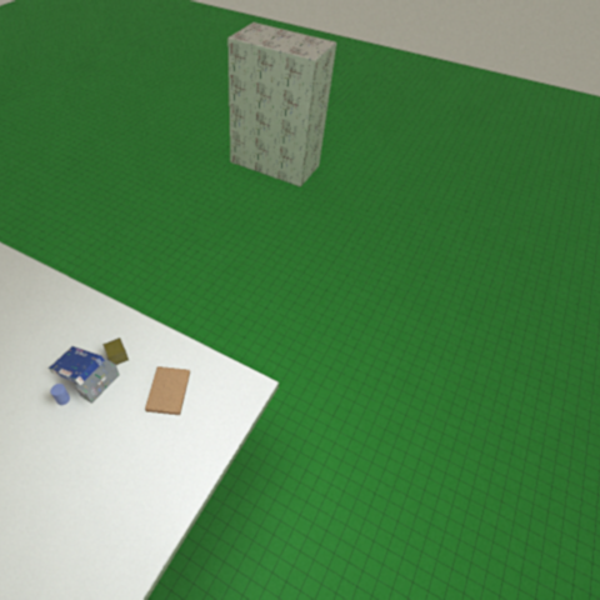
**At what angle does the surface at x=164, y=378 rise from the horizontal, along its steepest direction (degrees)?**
0°

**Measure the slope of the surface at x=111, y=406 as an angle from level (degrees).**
0°

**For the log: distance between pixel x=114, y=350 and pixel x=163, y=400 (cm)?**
17.3 centimeters

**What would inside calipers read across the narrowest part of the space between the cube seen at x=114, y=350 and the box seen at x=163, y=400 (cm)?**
7.7 centimeters

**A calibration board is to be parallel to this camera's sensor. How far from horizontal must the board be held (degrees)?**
41°

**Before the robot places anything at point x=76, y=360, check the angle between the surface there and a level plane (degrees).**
24°

